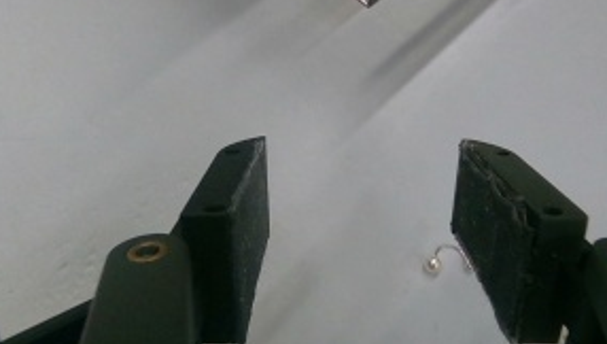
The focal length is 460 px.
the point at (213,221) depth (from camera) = 8 cm
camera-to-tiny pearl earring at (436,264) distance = 15 cm
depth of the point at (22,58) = 18 cm
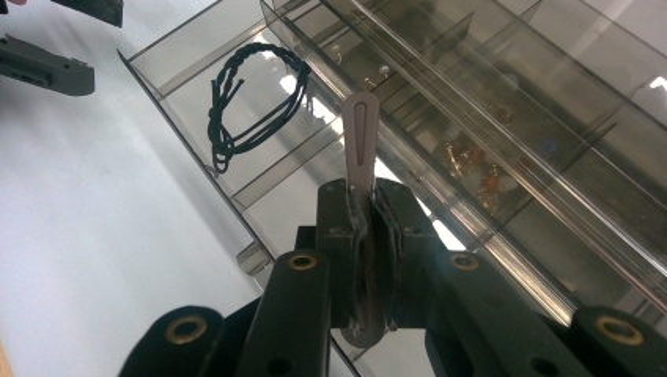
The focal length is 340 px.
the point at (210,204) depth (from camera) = 22 cm
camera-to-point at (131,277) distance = 21 cm
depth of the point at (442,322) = 7 cm
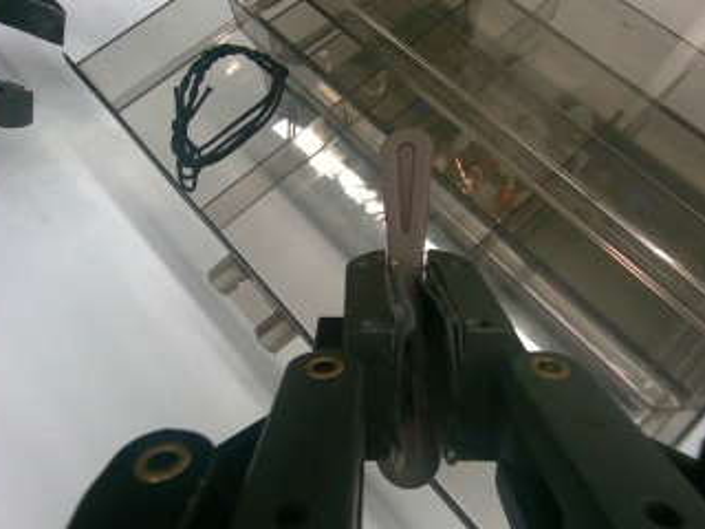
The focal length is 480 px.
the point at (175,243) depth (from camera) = 25 cm
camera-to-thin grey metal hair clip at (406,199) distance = 10 cm
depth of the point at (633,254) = 13 cm
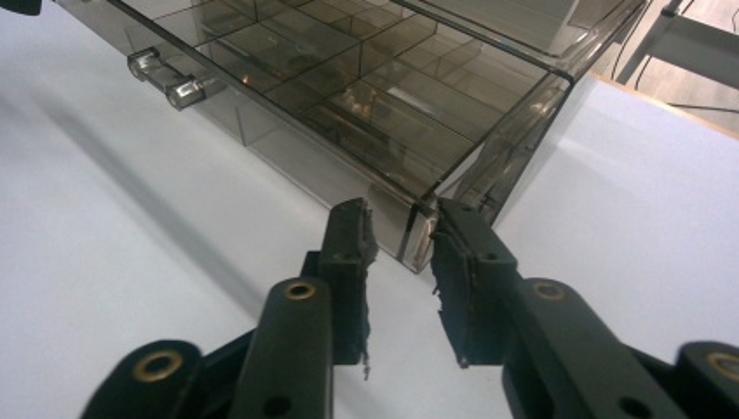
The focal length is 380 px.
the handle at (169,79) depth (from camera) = 14 cm
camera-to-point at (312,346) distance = 6 cm
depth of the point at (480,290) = 7 cm
